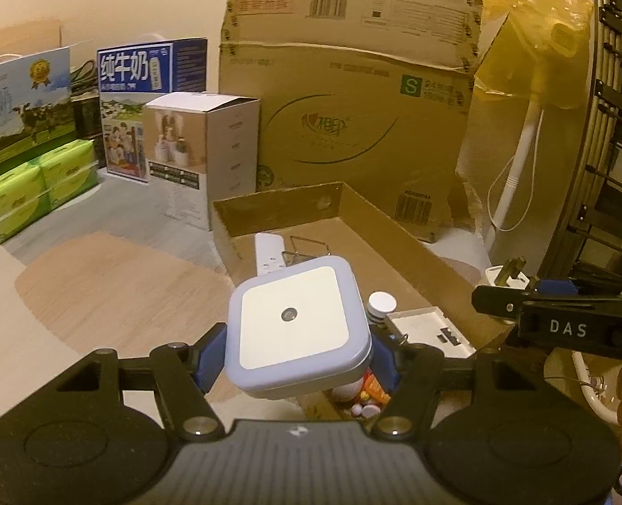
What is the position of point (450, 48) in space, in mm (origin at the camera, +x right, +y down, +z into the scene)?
(190, -272, 355)

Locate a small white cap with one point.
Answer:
(381, 302)

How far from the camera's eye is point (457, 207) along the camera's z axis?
637 millimetres

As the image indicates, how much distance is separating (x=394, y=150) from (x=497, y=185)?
24.43 inches

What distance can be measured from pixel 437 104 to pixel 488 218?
0.666 metres

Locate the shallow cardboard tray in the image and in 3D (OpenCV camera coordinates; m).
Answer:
[401, 239], at (0.117, -0.016, 0.420)

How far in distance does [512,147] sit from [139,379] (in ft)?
3.395

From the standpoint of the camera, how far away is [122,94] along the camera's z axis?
49.4 cm

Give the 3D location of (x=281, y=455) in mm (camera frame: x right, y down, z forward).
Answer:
(-5, 37, 53)

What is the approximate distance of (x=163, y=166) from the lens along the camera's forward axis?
0.448m

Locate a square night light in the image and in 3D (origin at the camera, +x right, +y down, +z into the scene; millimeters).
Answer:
(296, 326), at (-6, 30, 132)

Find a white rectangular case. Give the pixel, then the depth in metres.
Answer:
(430, 330), 0.347 metres

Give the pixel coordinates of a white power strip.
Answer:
(268, 255)

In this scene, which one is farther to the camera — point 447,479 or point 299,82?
point 299,82

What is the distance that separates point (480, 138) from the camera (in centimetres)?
90.9

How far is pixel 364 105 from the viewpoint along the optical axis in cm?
43.4

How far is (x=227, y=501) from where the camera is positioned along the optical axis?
0.040 meters

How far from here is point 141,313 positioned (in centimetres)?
33.0

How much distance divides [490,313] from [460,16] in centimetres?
39.6

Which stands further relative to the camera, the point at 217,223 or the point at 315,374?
the point at 217,223

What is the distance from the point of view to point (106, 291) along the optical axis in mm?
346

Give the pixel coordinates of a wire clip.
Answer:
(307, 250)

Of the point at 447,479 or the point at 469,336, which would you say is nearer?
the point at 447,479
